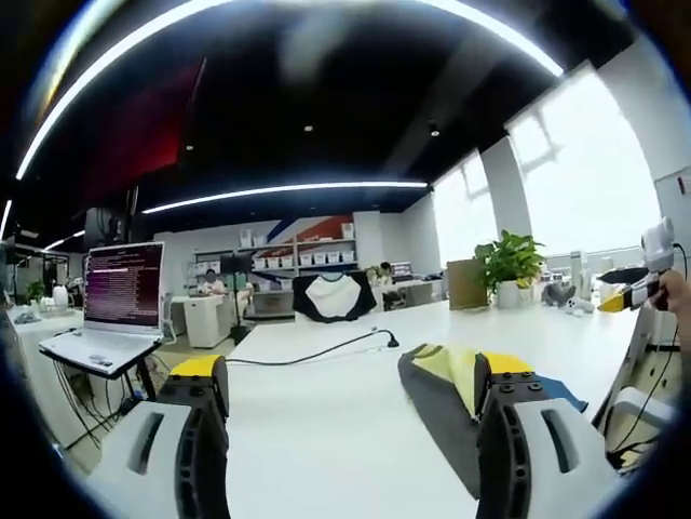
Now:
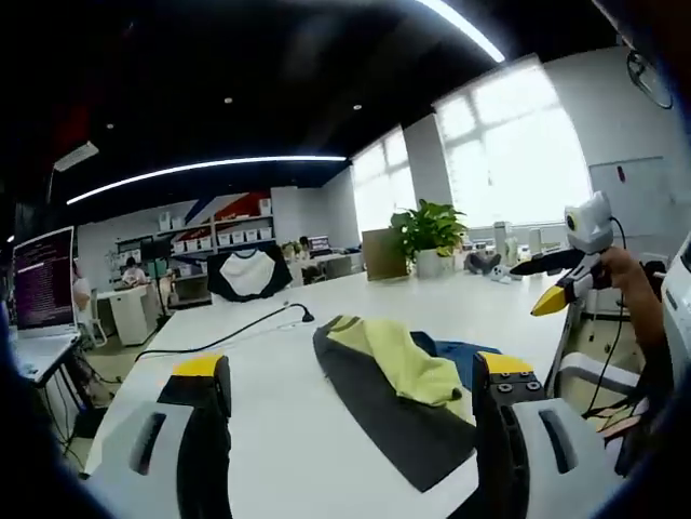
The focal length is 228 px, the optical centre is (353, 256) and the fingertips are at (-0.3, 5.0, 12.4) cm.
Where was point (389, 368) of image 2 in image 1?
[467, 394]
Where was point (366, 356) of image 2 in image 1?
[447, 382]
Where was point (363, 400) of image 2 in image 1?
[442, 423]
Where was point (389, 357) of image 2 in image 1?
[468, 384]
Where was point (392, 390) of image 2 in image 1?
[468, 415]
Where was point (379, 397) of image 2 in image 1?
[457, 421]
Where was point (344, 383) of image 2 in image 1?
[426, 406]
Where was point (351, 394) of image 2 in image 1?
[432, 417]
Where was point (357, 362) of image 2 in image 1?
[439, 388]
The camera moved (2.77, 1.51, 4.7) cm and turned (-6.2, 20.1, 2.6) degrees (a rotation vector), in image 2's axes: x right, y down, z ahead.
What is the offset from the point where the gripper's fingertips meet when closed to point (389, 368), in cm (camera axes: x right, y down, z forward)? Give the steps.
Same point in image 1: (467, 394)
Lens distortion: too large to triangulate
Depth by eye: about 31.1 cm
Right of the camera: about 5.4 cm
Down from the camera: about 16.7 cm
Offset = (right, down, depth) - fingertips = (5.4, 16.7, 31.1) - (-0.3, 5.0, 12.4) = (5.7, 11.7, 18.7) cm
Is that point where the fingertips would close? no
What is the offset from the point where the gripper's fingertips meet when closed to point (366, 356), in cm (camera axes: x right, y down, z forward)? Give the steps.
Same point in image 1: (447, 382)
Lens distortion: too large to triangulate
Depth by eye: about 36.4 cm
Right of the camera: about 2.3 cm
Down from the camera: about 17.0 cm
Offset = (right, down, depth) - fingertips = (2.3, 17.0, 36.4) - (-0.3, 5.0, 12.4) = (2.6, 12.0, 24.0) cm
Is that point where the fingertips would close? no
